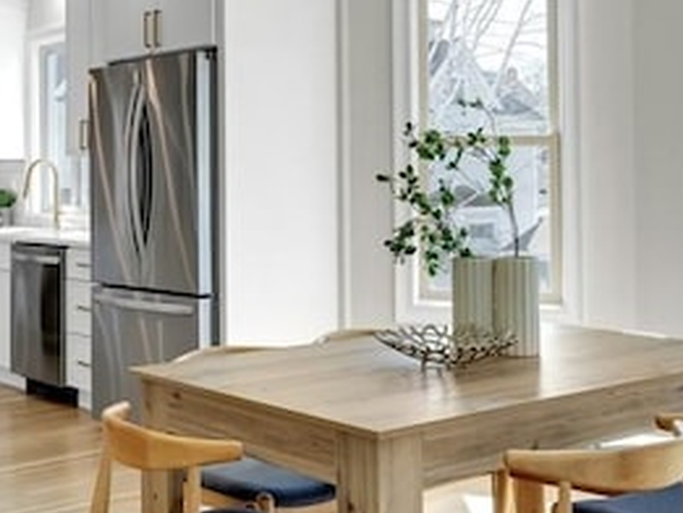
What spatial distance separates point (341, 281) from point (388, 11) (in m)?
1.35

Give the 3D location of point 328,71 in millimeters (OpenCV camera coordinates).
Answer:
(-67, -910, 5209)

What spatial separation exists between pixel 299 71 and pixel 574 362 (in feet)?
8.38

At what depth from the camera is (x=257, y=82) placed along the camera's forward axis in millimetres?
4908

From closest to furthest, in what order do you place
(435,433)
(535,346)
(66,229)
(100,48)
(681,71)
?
(435,433) < (535,346) < (681,71) < (100,48) < (66,229)

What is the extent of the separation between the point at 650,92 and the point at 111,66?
8.42 ft

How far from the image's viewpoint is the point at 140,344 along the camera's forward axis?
17.0 ft

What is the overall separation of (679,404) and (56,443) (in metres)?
3.15

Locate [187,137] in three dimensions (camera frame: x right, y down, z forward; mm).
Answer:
(-711, -547, 4824)

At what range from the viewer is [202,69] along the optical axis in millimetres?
4776

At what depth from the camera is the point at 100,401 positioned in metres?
5.47

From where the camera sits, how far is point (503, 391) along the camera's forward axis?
2.57 metres

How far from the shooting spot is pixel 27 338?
6.08m

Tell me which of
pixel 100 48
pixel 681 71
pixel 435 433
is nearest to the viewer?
pixel 435 433

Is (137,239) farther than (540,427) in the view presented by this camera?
Yes

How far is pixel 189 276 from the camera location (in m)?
4.87

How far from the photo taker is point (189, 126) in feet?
15.8

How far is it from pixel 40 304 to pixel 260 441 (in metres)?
3.82

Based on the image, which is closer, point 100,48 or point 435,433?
point 435,433

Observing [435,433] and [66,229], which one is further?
[66,229]

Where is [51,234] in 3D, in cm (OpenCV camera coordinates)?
(-177, -13, 635)

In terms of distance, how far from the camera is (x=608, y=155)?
5.03 meters

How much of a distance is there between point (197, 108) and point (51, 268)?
1679 millimetres
